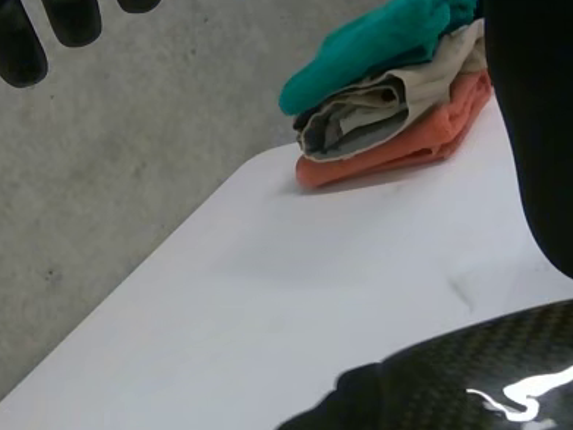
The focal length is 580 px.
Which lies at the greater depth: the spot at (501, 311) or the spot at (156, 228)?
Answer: My answer is the spot at (156, 228).
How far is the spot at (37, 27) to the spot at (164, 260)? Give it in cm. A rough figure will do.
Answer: That's roughly 36 centimeters.
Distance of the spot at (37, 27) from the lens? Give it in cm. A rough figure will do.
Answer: Maybe 74 centimeters.
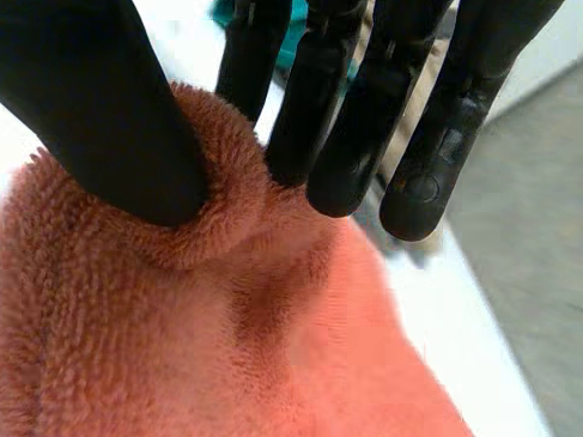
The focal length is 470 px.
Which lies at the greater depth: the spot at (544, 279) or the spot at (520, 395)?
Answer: My answer is the spot at (544, 279).
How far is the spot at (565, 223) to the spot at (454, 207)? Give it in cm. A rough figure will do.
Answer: That's roughly 18 centimeters.
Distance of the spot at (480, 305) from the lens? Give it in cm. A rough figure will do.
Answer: Maybe 66 centimeters.
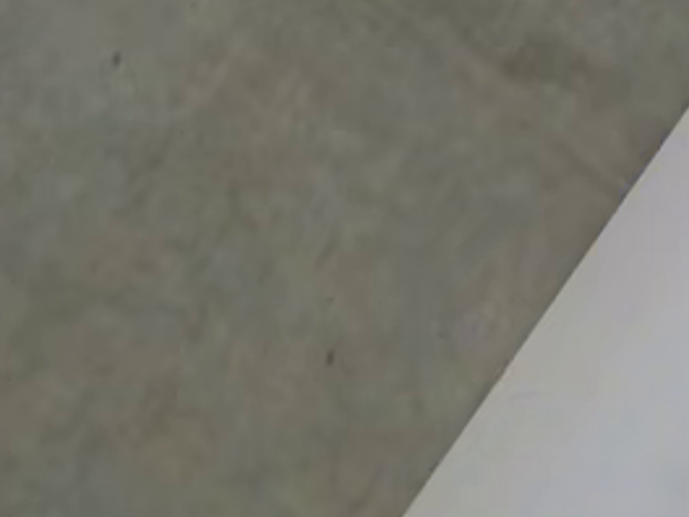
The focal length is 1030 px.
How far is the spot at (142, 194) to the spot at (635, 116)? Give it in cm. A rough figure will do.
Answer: That's roughly 33 centimeters.
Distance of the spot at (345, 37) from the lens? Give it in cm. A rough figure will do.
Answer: Maybe 67 centimeters.
